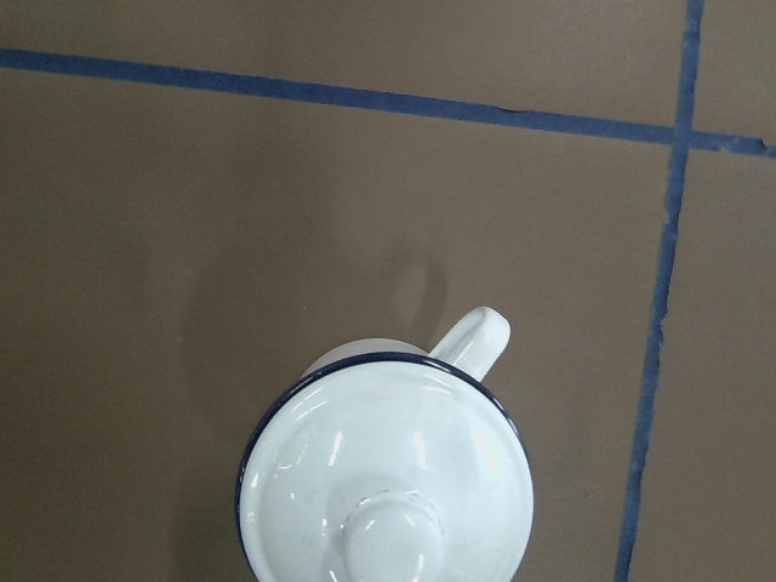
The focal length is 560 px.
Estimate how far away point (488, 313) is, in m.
0.248
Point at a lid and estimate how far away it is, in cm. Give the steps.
Location: (383, 472)
Endpoints: (241, 467), (528, 467)
Span in the image = 528 − 241 = 287 px
Real span ≈ 10.1 cm
Depth = focal length × real span ÷ span in the image = 560 × 10.1 ÷ 287 = 19.7 cm
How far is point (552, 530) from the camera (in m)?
0.319
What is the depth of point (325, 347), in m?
0.306
